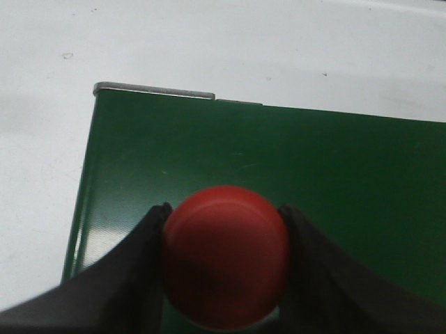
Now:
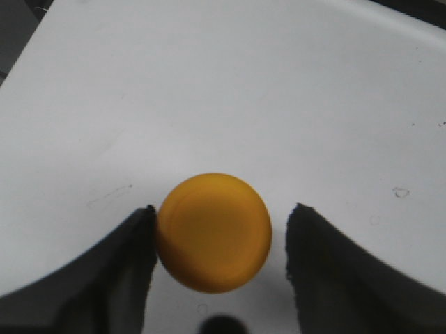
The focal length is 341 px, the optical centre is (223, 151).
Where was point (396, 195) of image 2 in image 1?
[65, 58]
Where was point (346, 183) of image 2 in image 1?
[30, 58]
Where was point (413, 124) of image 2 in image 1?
[76, 15]
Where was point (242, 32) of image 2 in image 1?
out of view
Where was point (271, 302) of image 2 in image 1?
out of view
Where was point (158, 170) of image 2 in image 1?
out of view
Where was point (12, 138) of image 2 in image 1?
out of view
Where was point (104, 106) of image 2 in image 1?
out of view
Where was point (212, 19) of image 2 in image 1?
out of view
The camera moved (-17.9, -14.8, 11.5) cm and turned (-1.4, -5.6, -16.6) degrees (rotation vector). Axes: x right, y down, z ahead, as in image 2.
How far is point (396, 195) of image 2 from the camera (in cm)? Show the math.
Same point in image 1: (65, 58)
Lens distortion: small
Corrected for the turn = (65, 58) rotated by (1.4, 5.6, 16.6) degrees = (135, 17)
Parallax in x = 135 - 396 = -261 px
Pixels from centre = 135 - 223 = -88 px
Depth = (focal length * move right - pixels from centre * move ahead) / parallax = (341 * (-17.9) - (-88) * 11.5) / (-261) = (-6103.9 - (-1012)) / (-261) = -5091.9 / (-261) = 19.5 cm
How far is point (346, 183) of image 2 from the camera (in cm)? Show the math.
Same point in image 1: (30, 58)
Lens distortion: small
Corrected for the turn = (30, 58) rotated by (1.4, 5.6, 16.6) degrees = (104, 8)
Parallax in x = 104 - 346 = -242 px
Pixels from centre = 104 - 223 = -119 px
Depth = (focal length * move right - pixels from centre * move ahead) / parallax = (341 * (-17.9) - (-119) * 11.5) / (-242) = (-6103.9 - (-1368.5)) / (-242) = -4735.4 / (-242) = 19.6 cm
